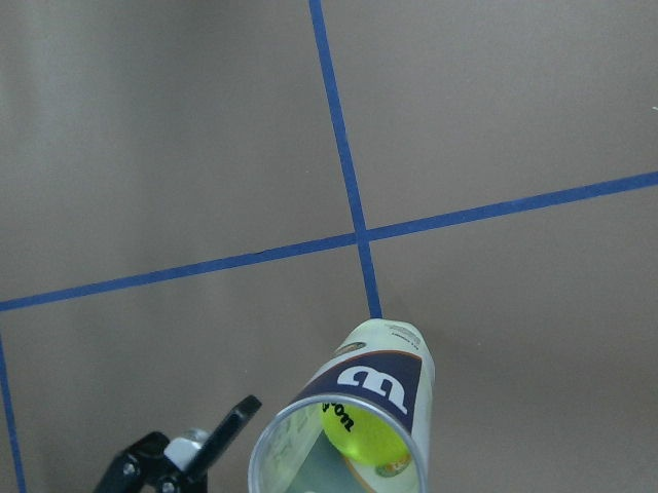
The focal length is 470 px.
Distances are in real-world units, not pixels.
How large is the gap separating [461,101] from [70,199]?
0.387 metres

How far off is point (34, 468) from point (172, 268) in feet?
0.887

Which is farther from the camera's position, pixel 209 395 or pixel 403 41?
pixel 209 395

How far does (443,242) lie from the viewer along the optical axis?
39.2cm

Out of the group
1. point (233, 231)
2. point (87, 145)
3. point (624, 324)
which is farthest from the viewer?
point (87, 145)

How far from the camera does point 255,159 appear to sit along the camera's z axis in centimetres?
43.0

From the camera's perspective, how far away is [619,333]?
1.188 feet

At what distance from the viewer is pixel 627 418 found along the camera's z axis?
362 millimetres

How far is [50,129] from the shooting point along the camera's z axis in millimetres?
483

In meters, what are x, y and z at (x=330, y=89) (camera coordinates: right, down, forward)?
(0.001, -0.135, 0.412)

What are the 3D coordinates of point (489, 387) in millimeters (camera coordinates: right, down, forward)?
(131, 116, 386)

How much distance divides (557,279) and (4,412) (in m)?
0.564

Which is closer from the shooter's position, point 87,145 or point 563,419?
point 563,419

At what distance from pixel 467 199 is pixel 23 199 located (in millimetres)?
444

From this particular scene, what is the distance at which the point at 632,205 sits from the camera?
1.176ft

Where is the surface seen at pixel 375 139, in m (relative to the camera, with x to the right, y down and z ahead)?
(0.040, -0.090, 0.404)

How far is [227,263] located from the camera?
43.9 cm

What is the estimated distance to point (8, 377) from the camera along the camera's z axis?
1.648 feet

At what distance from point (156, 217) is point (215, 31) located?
0.597ft

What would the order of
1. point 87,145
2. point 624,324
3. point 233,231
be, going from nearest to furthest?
point 624,324 < point 233,231 < point 87,145

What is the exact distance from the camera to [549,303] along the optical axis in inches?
14.71

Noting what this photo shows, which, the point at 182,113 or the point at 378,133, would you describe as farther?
the point at 182,113

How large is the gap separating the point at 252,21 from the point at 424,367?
334 mm
